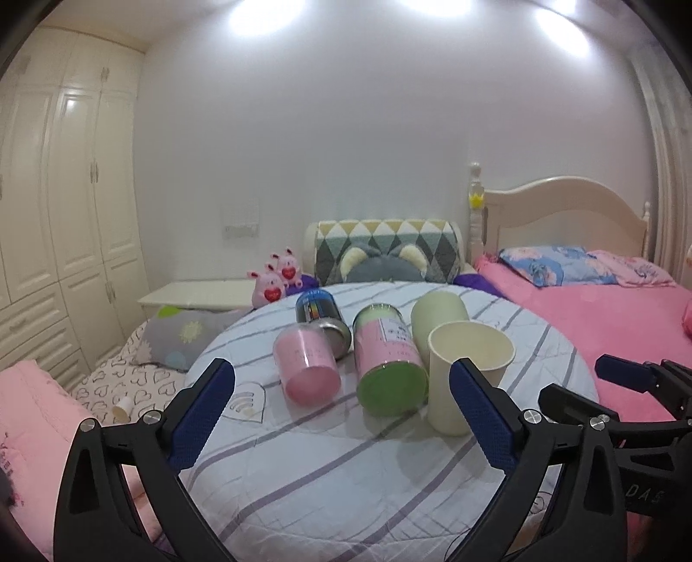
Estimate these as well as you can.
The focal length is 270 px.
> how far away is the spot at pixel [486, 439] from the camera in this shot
0.068 metres
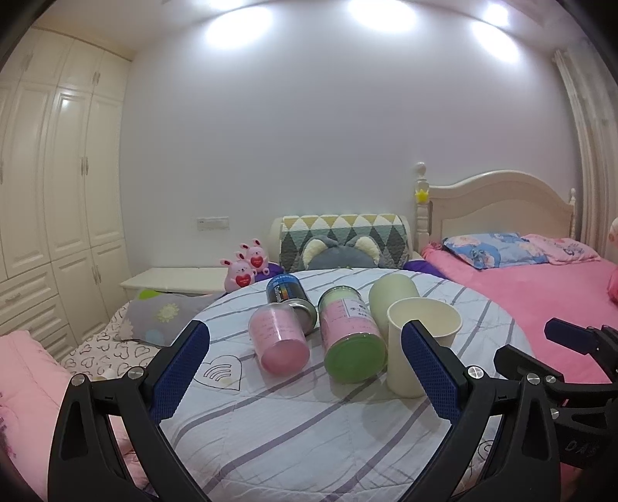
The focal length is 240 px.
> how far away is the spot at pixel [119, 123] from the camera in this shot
1.337 metres
